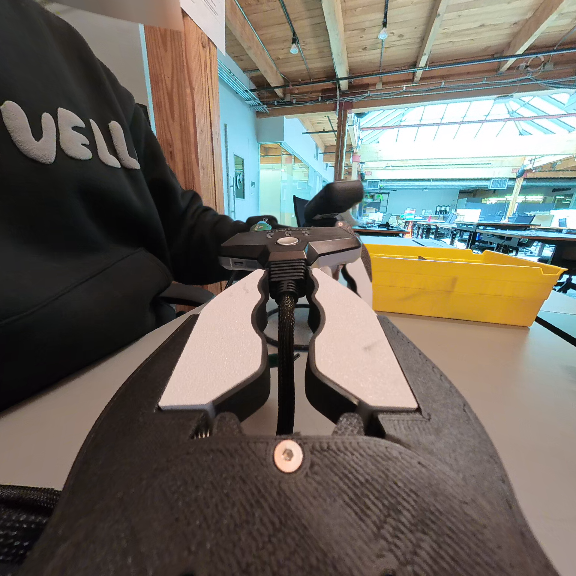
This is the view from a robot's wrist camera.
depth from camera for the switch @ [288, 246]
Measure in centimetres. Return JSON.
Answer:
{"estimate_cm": 15.8}
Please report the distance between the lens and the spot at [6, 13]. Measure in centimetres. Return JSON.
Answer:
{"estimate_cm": 22.3}
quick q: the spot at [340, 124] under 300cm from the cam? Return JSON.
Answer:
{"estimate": false}
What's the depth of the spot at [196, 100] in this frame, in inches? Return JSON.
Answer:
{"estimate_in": 32.4}
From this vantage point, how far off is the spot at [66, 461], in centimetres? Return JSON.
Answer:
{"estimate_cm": 16.8}
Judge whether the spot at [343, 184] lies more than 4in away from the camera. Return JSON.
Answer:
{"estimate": true}
